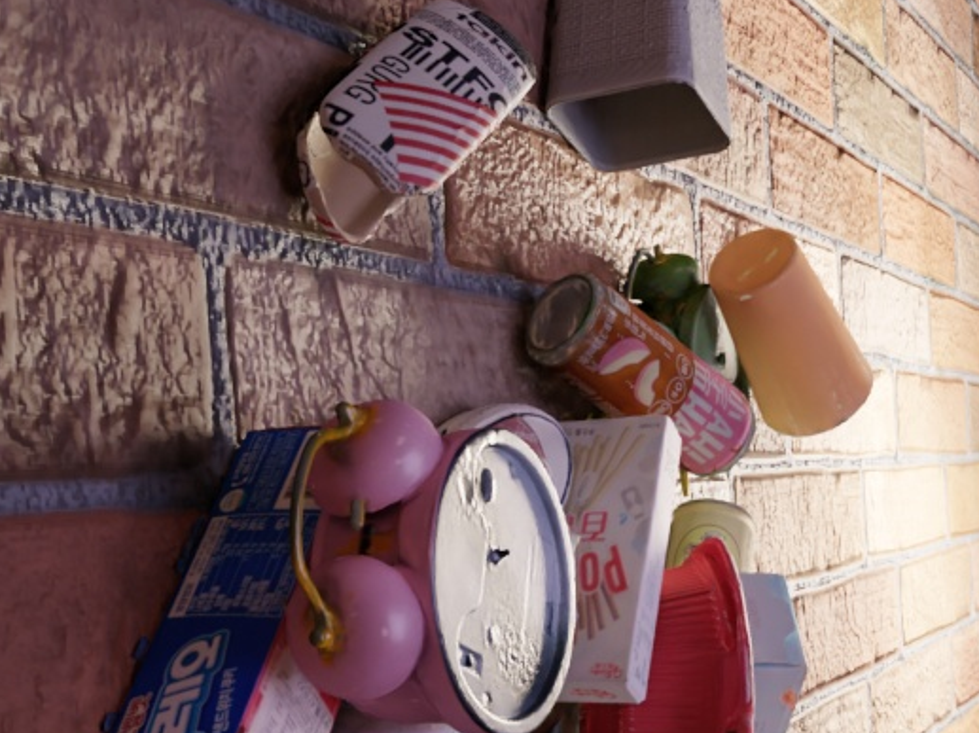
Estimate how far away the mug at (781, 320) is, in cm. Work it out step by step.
Edge pixels: (738, 236), (833, 428)
True size ≈ 13.5 cm
Apparent size = √((833 - 738)² + (428 - 236)²) = 214 px
Focal length ≈ 1740 px
Depth = focal length · true size / apparent size = 1740 · 13.5 / 214 = 109.8 cm
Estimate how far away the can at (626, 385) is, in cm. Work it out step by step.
Edge pixels: (537, 298), (746, 449)
True size ≈ 14.5 cm
Apparent size = √((746 - 537)² + (449 - 298)²) = 258 px
Depth = focal length · true size / apparent size = 1740 · 14.5 / 258 = 97.8 cm
